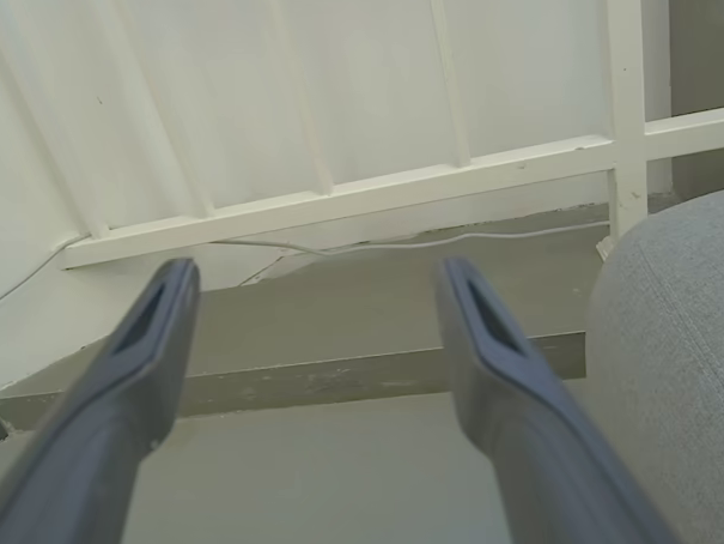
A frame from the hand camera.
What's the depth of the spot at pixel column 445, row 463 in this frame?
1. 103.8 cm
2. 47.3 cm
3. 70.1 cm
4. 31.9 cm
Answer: 3
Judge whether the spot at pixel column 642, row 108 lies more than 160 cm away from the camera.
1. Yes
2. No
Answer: 2
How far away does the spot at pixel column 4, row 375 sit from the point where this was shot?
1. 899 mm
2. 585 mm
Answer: 1
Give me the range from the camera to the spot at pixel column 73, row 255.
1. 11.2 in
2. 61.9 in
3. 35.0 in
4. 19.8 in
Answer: 3
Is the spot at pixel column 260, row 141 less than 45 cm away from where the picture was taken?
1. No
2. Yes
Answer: 1
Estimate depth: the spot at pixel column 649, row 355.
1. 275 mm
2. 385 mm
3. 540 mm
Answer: 2
